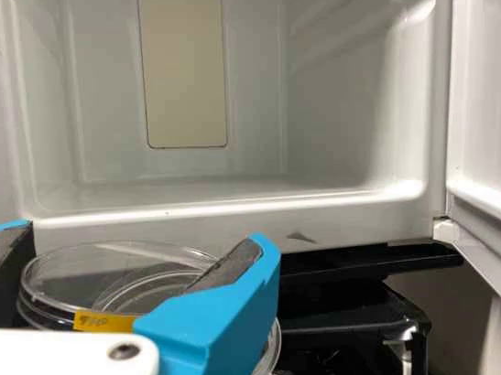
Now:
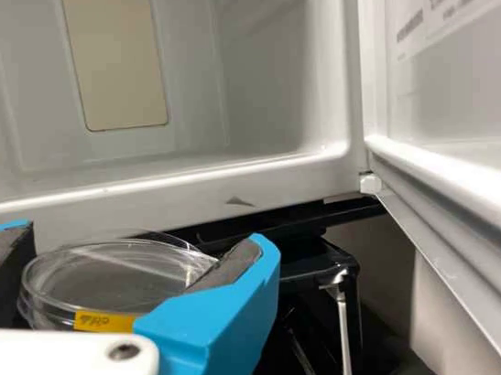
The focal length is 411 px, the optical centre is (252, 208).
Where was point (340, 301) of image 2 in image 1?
[405, 360]
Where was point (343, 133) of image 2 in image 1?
[419, 174]
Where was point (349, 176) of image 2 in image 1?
[421, 219]
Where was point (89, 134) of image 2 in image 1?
[149, 151]
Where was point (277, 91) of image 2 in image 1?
[345, 123]
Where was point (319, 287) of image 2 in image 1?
[382, 342]
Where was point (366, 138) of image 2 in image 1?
[449, 181]
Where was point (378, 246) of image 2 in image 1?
[443, 298]
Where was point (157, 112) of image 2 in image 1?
[218, 133]
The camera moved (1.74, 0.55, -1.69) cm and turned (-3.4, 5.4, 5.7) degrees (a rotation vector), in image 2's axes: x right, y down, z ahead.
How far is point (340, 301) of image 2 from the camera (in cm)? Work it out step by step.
Same point in image 1: (405, 360)
Lens distortion: small
Corrected for the turn = (405, 360) rotated by (3.4, -5.4, -5.7) degrees = (372, 316)
Parallax in x = 372 - 340 = 32 px
Pixels from centre = 372 - 252 = 120 px
Depth = (focal length * move right - pixels from centre * move ahead) / parallax = (411 * 1.74 - 120 * (-1.69)) / 32 = (715.14 - (-202.8)) / 32 = 917.94 / 32 = 28.7 cm
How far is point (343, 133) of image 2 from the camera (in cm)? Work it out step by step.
Same point in image 1: (419, 174)
Lens distortion: small
Corrected for the turn = (419, 174) rotated by (3.4, -5.4, -5.7) degrees = (371, 137)
Parallax in x = 371 - 343 = 28 px
Pixels from centre = 371 - 252 = 119 px
Depth = (focal length * move right - pixels from centre * move ahead) / parallax = (411 * 1.74 - 119 * (-1.69)) / 28 = (715.14 - (-201.11)) / 28 = 916.25 / 28 = 32.7 cm
